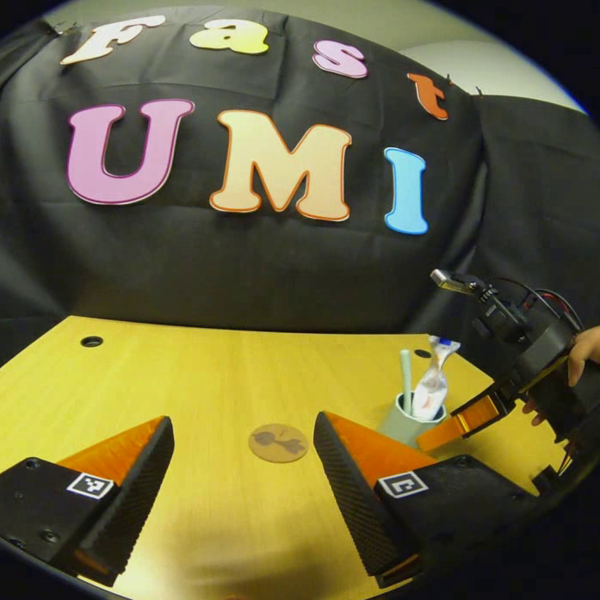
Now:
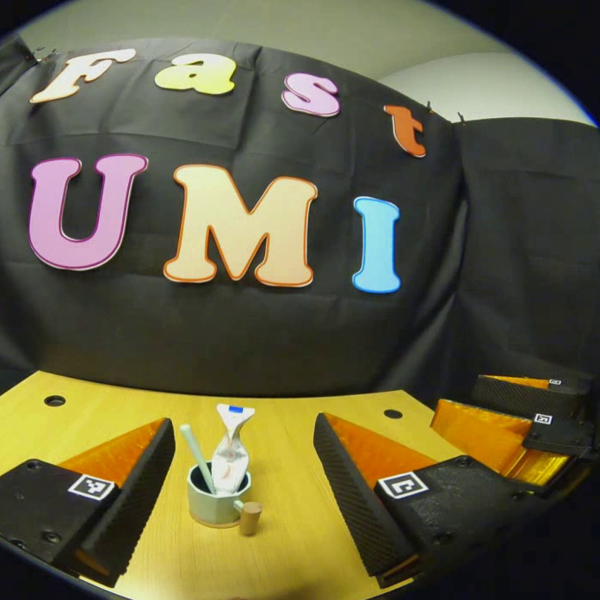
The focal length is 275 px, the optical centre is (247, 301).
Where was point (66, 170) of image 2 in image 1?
[108, 115]
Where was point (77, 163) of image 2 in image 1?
[119, 109]
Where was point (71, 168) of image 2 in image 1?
[114, 113]
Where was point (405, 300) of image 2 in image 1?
[432, 243]
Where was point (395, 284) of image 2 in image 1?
[423, 227]
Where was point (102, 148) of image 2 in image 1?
[145, 96]
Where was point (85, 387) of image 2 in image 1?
[122, 327]
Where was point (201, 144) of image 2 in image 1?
[242, 93]
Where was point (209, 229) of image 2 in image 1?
[254, 164]
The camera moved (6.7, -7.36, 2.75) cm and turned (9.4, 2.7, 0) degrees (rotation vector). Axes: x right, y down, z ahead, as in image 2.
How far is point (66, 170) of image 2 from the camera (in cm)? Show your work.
Same point in image 1: (108, 115)
Lens distortion: too large to triangulate
Estimated depth ≈ 44.1 cm
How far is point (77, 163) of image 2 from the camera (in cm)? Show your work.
Same point in image 1: (119, 109)
Lens distortion: too large to triangulate
Estimated depth ≈ 44.5 cm
